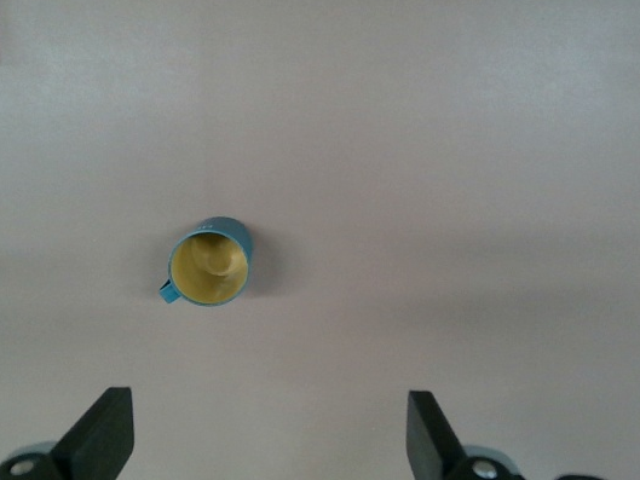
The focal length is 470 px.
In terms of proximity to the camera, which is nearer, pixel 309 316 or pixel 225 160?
pixel 225 160

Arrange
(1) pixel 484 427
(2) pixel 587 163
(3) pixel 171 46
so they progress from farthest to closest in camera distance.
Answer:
(1) pixel 484 427 → (2) pixel 587 163 → (3) pixel 171 46

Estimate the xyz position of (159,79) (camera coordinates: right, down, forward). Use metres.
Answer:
(-0.182, -0.183, 0.520)

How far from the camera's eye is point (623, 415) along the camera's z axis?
0.638m

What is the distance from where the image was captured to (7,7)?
496 mm

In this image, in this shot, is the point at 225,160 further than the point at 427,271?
No

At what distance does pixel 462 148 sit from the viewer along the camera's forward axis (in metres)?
0.552

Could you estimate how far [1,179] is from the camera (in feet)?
1.760

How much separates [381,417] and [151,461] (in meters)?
0.314

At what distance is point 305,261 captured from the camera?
1.884ft

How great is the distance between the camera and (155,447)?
620 millimetres

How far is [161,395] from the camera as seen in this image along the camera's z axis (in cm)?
60.5

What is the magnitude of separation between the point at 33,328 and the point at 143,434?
7.80 inches

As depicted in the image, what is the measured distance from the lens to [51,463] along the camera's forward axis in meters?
0.111

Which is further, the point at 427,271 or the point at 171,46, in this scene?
the point at 427,271

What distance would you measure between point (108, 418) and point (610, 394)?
0.687 metres

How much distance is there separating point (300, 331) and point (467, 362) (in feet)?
0.721

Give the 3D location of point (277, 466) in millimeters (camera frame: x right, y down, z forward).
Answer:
(-57, 305, 634)

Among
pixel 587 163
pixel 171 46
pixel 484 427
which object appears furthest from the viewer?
pixel 484 427

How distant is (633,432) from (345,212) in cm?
49.6

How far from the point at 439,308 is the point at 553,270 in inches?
5.85

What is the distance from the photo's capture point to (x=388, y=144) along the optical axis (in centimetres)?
54.7

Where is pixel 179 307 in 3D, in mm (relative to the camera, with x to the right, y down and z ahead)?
(-175, 85, 581)
